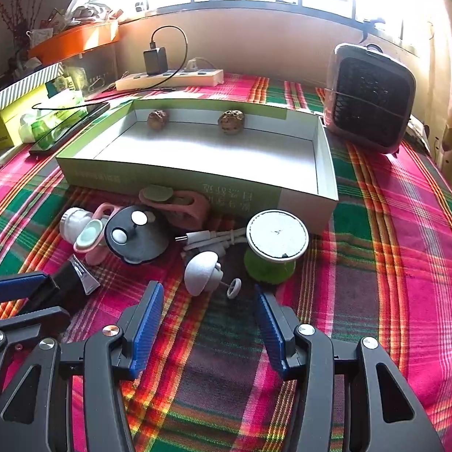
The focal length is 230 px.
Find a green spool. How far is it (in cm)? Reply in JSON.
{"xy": [275, 248], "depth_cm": 10.9}
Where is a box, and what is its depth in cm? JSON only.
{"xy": [170, 175], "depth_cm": 14.9}
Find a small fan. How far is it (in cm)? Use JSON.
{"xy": [370, 97], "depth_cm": 17.5}
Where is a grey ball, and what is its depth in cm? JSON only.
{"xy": [202, 272], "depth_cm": 11.3}
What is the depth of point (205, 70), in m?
0.41
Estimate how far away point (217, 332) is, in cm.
11.3
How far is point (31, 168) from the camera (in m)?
0.25
